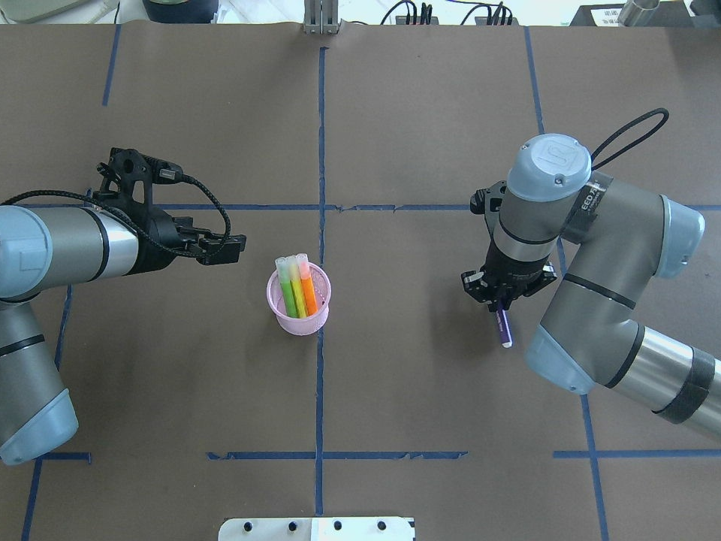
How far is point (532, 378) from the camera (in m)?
0.797
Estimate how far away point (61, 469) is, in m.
0.742
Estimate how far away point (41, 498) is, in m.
0.734
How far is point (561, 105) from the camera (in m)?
0.975
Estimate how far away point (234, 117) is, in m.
0.965
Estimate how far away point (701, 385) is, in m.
0.501
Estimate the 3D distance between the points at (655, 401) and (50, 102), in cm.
105.0
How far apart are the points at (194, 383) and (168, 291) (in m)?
0.156
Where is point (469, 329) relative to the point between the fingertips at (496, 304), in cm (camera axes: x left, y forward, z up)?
4.4, -0.5, -3.9
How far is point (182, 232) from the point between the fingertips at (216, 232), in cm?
9.4
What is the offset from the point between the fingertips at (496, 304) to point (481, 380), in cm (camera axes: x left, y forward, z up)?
3.4, -3.2, -11.3
